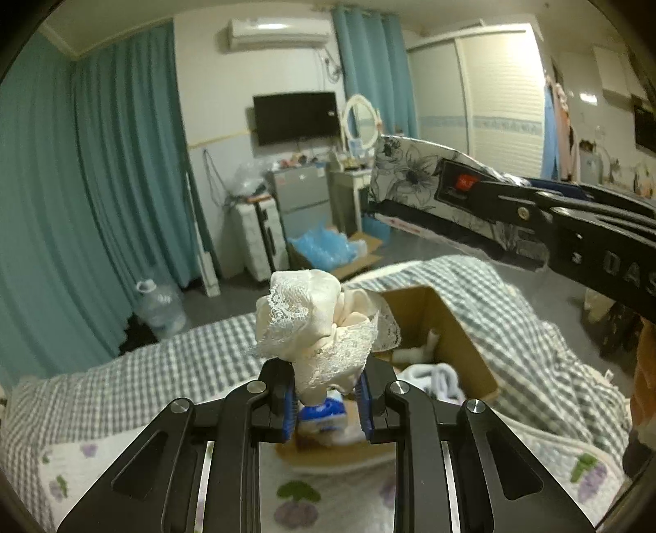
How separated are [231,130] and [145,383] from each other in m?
1.890

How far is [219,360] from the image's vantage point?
36.5 centimetres

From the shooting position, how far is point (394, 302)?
0.328 meters

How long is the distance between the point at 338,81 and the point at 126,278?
250.3 centimetres

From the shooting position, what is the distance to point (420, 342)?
0.360m

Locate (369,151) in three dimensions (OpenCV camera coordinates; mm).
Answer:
(387, -1111, 2060)

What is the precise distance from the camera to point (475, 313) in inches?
14.10

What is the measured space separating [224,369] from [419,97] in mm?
2875

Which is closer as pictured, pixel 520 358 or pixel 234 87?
pixel 520 358

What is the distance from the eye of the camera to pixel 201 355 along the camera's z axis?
0.376m

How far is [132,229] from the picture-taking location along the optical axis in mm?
1555

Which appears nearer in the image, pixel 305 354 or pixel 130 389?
pixel 305 354

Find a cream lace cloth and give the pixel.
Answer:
[320, 324]

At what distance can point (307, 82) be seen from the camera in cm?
169.7

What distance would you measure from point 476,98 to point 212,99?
219.9 cm

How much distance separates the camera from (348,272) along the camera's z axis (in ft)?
4.921

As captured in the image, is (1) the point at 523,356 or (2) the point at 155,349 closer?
(1) the point at 523,356

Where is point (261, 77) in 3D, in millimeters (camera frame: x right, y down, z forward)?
(-517, -1594, 1524)
